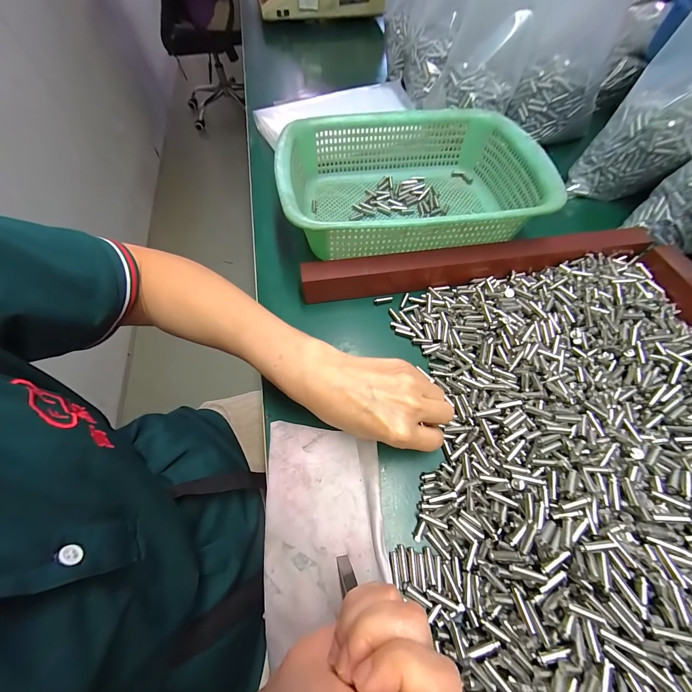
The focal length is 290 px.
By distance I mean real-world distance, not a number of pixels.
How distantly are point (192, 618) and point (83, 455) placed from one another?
0.210 meters

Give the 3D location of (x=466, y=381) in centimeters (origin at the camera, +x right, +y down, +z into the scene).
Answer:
(11.0, 3.2, 26.8)

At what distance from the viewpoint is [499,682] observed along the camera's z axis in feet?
0.550

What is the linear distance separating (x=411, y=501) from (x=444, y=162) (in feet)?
1.487

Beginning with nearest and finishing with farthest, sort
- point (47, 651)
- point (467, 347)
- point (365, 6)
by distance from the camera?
point (47, 651) < point (467, 347) < point (365, 6)

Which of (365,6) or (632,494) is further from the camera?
(365,6)

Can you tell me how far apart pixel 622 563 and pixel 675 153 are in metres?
0.457

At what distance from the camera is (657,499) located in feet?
0.671

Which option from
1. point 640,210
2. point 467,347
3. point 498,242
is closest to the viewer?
point 467,347

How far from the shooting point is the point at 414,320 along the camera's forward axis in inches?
12.26

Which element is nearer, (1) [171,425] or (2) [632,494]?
(2) [632,494]

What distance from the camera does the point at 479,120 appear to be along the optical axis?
0.385m

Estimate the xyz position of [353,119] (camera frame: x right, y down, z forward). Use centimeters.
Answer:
(1.0, -29.6, 38.2)

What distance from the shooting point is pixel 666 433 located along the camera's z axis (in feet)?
0.782

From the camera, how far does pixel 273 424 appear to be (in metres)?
0.257

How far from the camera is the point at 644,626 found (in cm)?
16.4

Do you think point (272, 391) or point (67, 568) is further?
point (272, 391)

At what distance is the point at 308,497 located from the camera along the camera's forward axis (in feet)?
0.755

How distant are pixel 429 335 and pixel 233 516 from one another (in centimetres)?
30.4

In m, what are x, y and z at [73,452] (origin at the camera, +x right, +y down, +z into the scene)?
(-0.161, 0.063, 0.172)

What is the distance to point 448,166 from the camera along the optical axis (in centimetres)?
43.7

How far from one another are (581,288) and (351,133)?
33.9 cm

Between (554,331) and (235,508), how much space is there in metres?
0.392
